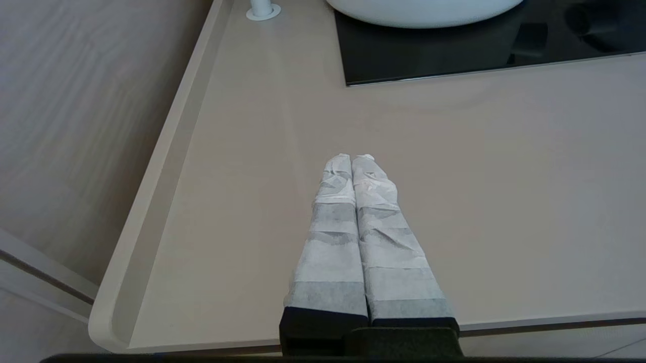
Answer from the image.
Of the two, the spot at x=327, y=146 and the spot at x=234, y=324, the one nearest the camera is the spot at x=234, y=324.
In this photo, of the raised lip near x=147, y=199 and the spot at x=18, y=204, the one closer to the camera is the spot at x=18, y=204.
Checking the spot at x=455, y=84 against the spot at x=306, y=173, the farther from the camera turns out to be the spot at x=455, y=84.
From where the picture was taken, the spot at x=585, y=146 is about two hundred ninety-five millimetres away.
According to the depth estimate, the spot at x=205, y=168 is three hundred thirty-one millimetres from the camera.
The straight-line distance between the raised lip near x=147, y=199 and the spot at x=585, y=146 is three hundred ninety-three millimetres.
